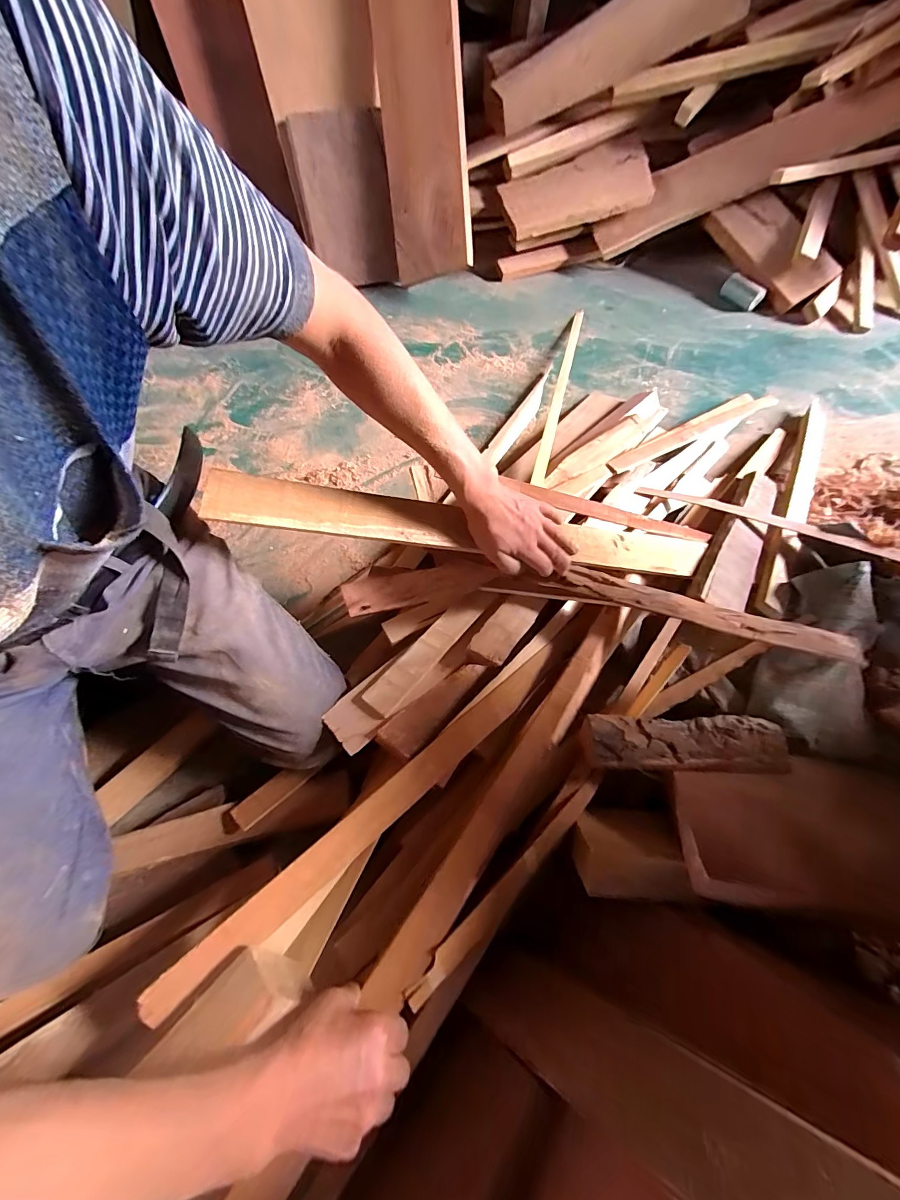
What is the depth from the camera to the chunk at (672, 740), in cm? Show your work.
Edge pixels: (581, 742), (787, 742)
Physical size across the view: about 28.1 cm
Size in the image = 787 - 581 = 206 px
Focal length: about 400 px
Depth = focal length * physical size / size in the image = 400 * 28.1 / 206 = 54.6 cm
